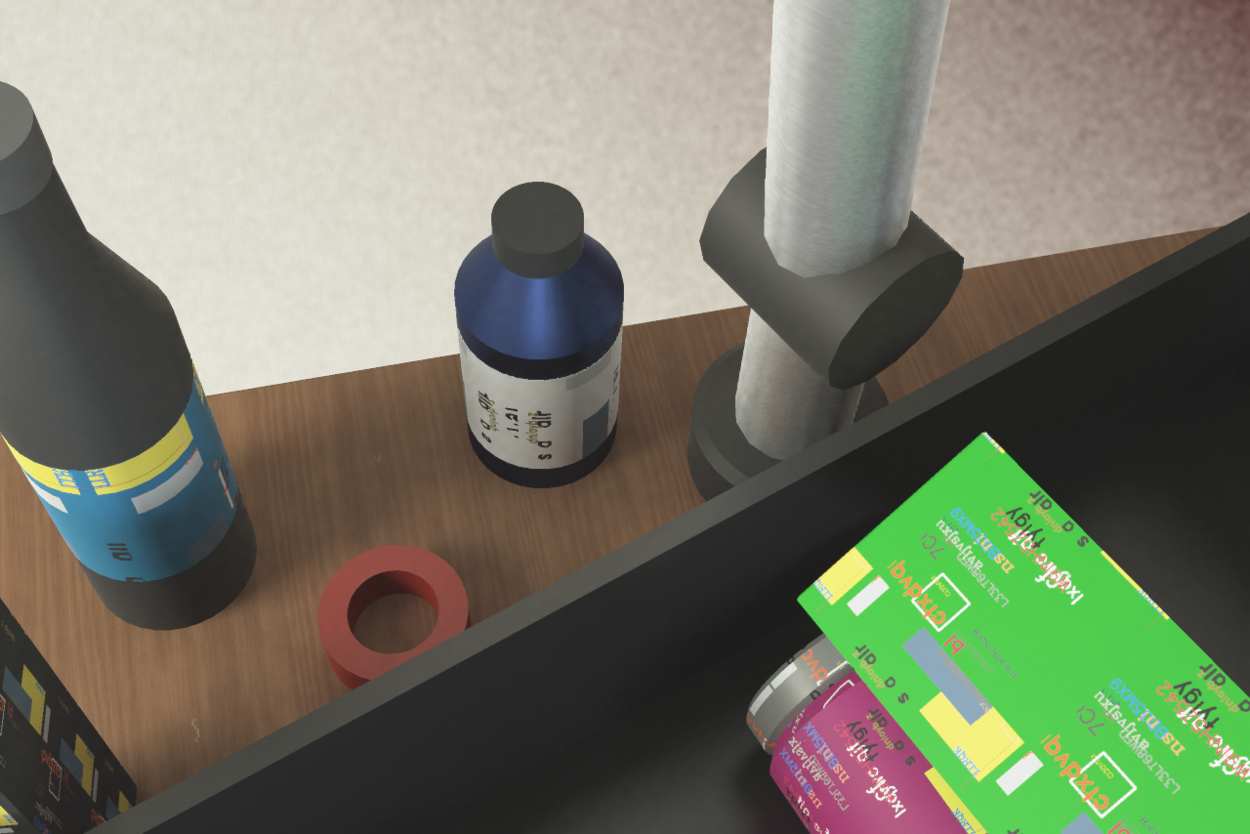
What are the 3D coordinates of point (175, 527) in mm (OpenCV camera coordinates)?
(-146, 36, 499)

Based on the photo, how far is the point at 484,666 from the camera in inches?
17.09

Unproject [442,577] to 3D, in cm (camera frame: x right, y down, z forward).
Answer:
(-6.5, 5.7, 54.7)

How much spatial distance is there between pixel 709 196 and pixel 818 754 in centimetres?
122.2

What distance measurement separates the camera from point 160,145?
5.434 feet

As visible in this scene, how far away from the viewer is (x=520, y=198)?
0.501 metres

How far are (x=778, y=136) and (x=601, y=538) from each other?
205 mm

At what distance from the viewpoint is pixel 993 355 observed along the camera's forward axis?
0.482 metres

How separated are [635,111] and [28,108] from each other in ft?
4.475

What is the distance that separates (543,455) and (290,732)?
18.3 centimetres

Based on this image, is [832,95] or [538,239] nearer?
[832,95]

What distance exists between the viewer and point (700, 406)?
0.571m

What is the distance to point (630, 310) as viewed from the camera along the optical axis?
1562 mm

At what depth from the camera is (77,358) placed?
424 millimetres

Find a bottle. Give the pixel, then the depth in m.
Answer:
[540, 340], 0.511 m

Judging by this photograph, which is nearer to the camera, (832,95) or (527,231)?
(832,95)

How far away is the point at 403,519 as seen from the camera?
58.0 centimetres

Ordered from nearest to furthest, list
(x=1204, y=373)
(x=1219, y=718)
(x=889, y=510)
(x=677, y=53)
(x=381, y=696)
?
(x=1219, y=718) → (x=381, y=696) → (x=889, y=510) → (x=1204, y=373) → (x=677, y=53)
